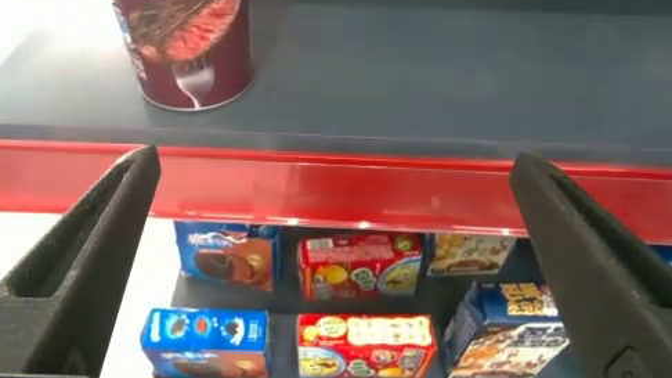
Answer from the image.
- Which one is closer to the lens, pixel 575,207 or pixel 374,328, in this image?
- Pixel 575,207
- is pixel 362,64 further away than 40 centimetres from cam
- No
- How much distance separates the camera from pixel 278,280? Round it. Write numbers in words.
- Sixty-six centimetres
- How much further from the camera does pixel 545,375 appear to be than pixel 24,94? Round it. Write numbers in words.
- Thirty-three centimetres
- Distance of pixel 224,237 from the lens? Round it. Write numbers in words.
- Sixty centimetres
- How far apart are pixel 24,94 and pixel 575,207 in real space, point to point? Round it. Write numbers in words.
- Twenty-nine centimetres
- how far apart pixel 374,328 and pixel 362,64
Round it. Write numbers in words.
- Thirty-five centimetres
